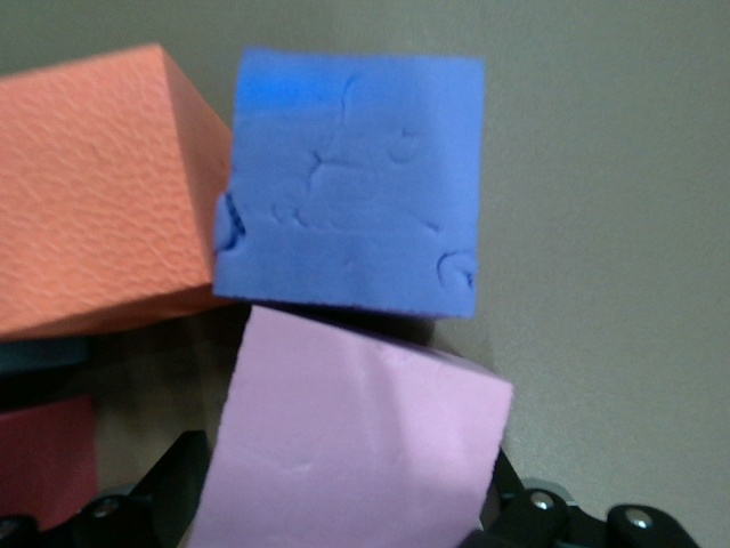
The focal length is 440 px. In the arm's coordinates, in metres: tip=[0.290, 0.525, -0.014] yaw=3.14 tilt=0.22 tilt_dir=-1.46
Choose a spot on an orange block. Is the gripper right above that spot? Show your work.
Orange block: pixel (115, 151)
Where the gripper would land: (338, 436)
Error right in the image ≈ -0.042 m
Error up in the image ≈ 0.081 m
Image right, in the arm's axes = (cos(yaw), sin(yaw)) = (cos(3.14), sin(3.14)) = (-1.000, 0.002)
Image up, in the arm's axes = (-sin(yaw), cos(yaw)) = (-0.002, -1.000)
Move = error right * image right + error up * image up = -0.042 * (-1.000, 0.002) + 0.081 * (-0.002, -1.000) = (0.042, -0.081) m
Goal = tip + move = (0.290, 0.525) + (0.042, -0.081) = (0.332, 0.444) m
Distance to move = sqrt(0.042^2 + (-0.081)^2) = 0.091 m
Lined up (within 0.02 m)? 0.091 >= 0.02, so no
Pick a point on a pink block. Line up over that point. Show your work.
Pink block: pixel (358, 440)
Where the gripper would land: (338, 436)
Error right in the image ≈ 0.010 m
Error up in the image ≈ 0.017 m
Image right, in the arm's axes = (cos(yaw), sin(yaw)) = (cos(3.14), sin(3.14)) = (-1.000, 0.002)
Image up, in the arm's axes = (-sin(yaw), cos(yaw)) = (-0.002, -1.000)
Move = error right * image right + error up * image up = 0.010 * (-1.000, 0.002) + 0.017 * (-0.002, -1.000) = (-0.010, -0.017) m
Goal = tip + move = (0.290, 0.525) + (-0.010, -0.017) = (0.280, 0.508) m
Distance to move = sqrt((-0.010)^2 + (-0.017)^2) = 0.01972 m
Lined up to begin with (within 0.02 m)? 0.01972 < 0.02, so yes
